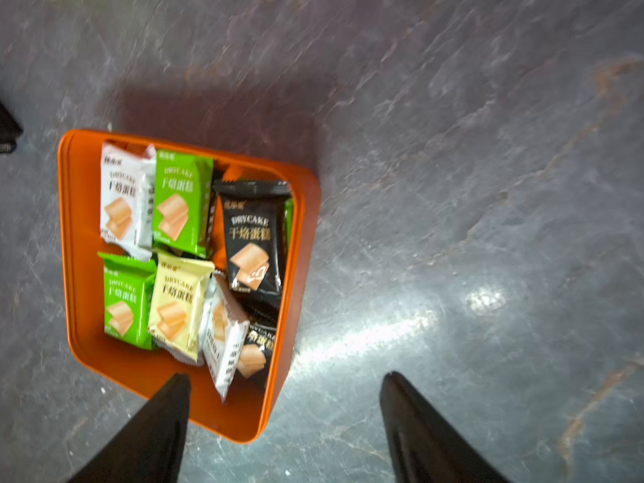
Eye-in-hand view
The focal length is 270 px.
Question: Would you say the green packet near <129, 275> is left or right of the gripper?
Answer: Confirmed: left.

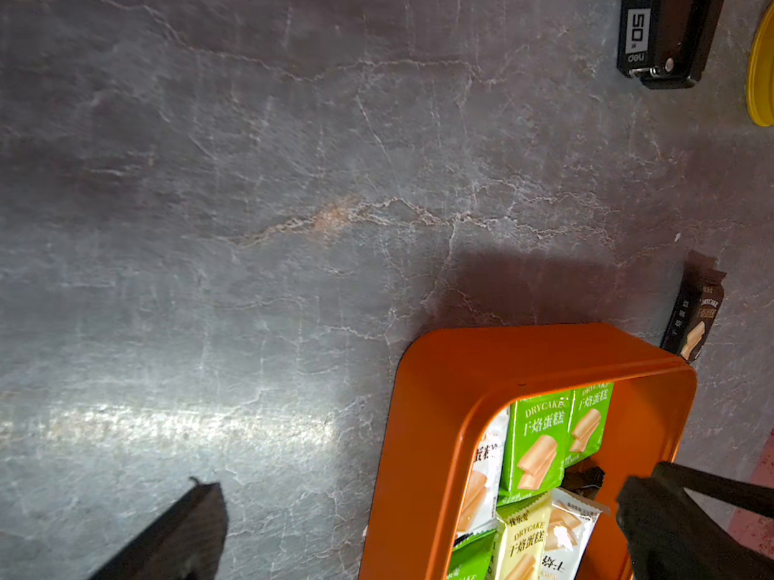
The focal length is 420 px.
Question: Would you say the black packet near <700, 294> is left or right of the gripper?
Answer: Confirmed: right.

